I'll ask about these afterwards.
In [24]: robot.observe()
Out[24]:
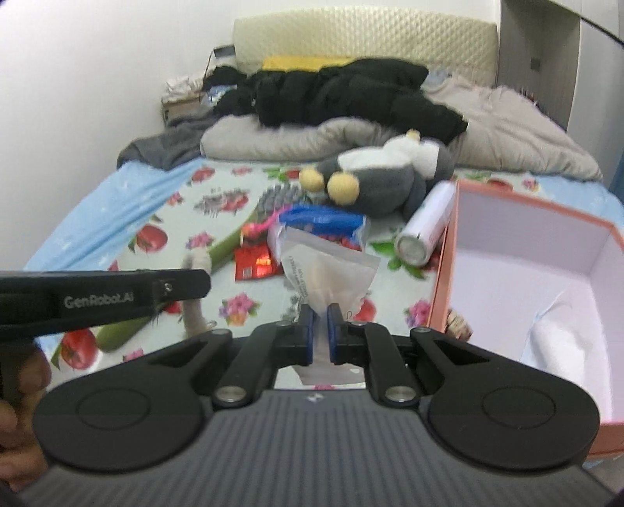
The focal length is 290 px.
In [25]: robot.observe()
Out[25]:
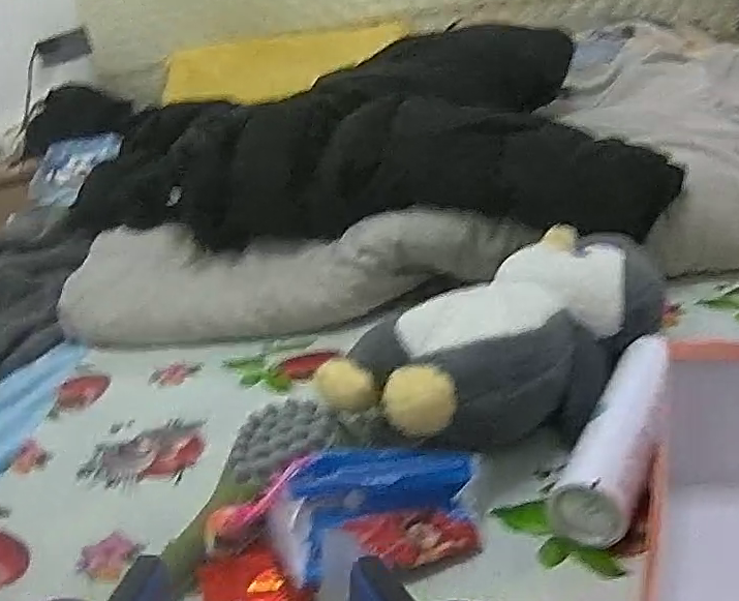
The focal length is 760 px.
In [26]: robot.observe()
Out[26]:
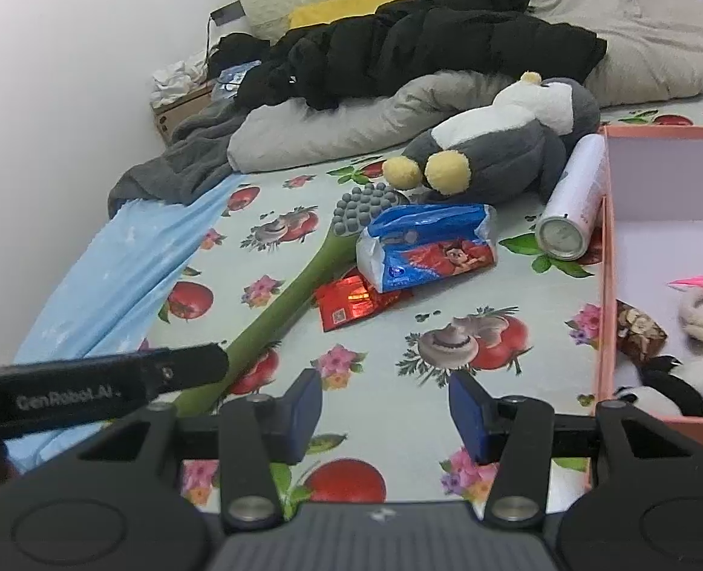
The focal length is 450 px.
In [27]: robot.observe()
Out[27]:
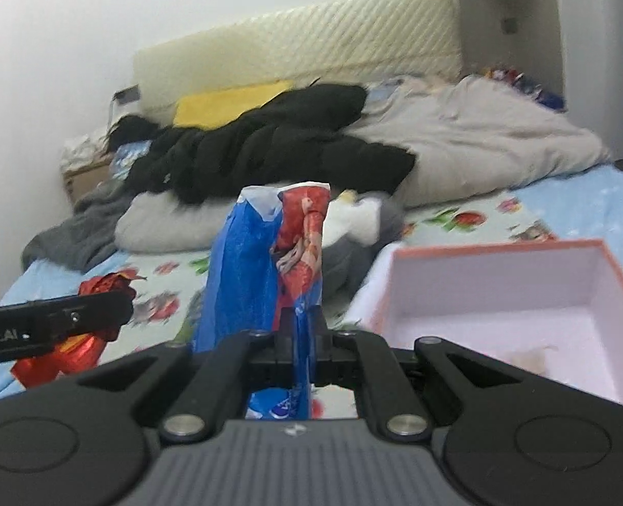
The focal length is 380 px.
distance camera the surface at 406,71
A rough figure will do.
1.83m from the camera.
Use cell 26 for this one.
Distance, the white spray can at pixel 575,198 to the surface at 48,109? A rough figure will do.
Looks like 1.68m.
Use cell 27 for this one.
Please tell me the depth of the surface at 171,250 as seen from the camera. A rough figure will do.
Approximately 0.84m.
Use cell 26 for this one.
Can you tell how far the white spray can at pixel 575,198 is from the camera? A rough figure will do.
The camera is 0.42m from the white spray can at pixel 575,198.
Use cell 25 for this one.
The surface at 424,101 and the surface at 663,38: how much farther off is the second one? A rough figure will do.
Around 0.44m deeper.
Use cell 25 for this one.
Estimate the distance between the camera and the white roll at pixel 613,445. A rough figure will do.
It's 0.51m away.
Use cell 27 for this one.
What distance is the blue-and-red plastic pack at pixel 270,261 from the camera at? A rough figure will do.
0.17m or so.
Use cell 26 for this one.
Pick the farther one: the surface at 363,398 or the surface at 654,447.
The surface at 363,398 is the more distant one.
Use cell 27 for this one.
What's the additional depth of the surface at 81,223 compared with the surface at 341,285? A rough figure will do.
The surface at 81,223 is 0.39m farther back.
